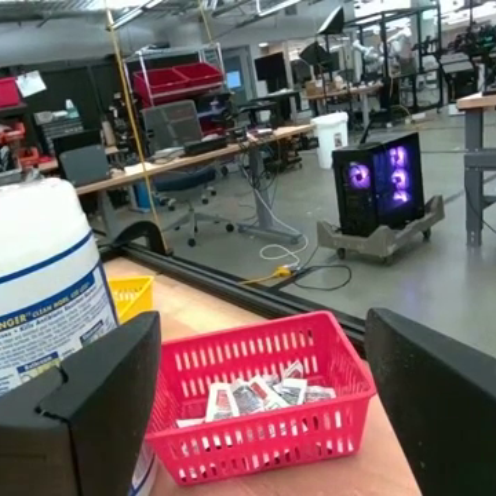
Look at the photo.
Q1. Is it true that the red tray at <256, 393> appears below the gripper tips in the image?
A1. Yes.

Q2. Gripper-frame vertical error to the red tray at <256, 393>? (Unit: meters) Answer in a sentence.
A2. Jog 0.162 m down.

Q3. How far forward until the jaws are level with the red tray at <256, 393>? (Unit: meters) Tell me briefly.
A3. Close to 0.179 m.

